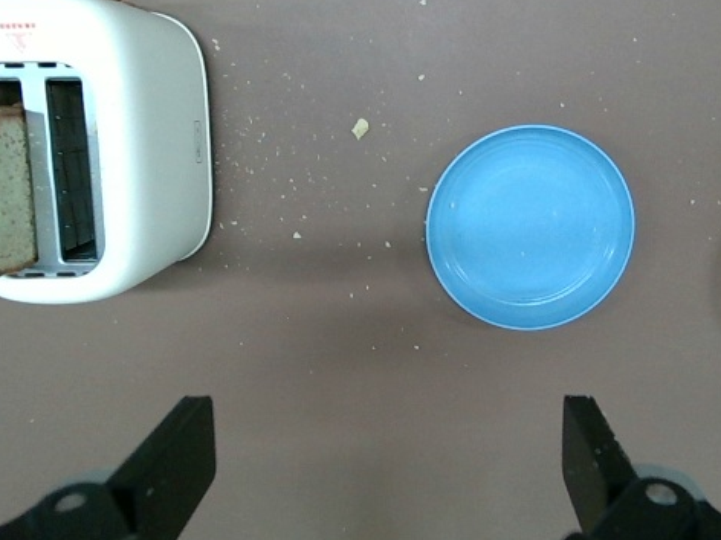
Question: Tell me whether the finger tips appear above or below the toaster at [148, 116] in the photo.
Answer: Below.

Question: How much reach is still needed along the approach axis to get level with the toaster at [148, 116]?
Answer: Around 0.274 meters.

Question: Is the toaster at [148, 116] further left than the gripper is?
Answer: Yes.

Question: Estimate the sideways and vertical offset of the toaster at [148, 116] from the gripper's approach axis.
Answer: 0.194 meters left and 0.089 meters up.

